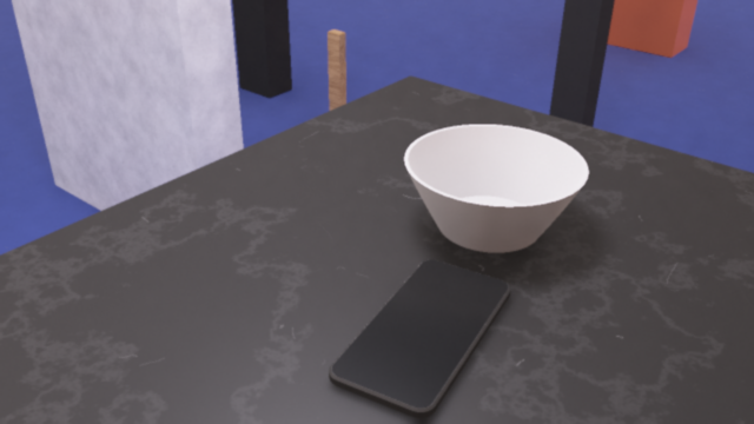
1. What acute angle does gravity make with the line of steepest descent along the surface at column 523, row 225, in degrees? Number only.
27
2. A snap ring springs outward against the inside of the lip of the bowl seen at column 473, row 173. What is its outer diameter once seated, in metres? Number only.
0.15
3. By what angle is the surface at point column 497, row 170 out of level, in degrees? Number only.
62
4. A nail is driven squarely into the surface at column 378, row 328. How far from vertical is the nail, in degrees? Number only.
0
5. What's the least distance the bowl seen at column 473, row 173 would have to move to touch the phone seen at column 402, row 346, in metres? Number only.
0.03
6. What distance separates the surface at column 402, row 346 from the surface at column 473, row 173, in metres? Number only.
0.24
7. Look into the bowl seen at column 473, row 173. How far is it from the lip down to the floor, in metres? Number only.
0.06
